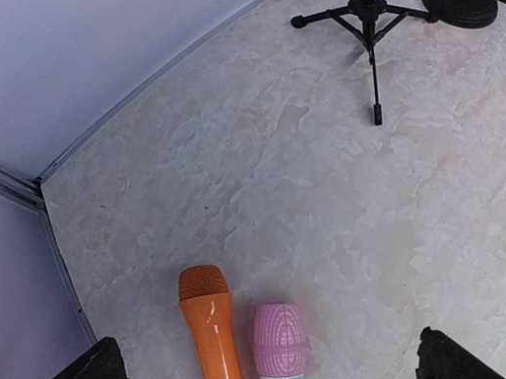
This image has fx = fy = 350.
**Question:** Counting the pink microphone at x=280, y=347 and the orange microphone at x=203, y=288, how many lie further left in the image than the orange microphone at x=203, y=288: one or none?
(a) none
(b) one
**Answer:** a

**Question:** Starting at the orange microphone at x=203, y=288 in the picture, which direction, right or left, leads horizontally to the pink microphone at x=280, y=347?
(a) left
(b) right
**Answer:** b

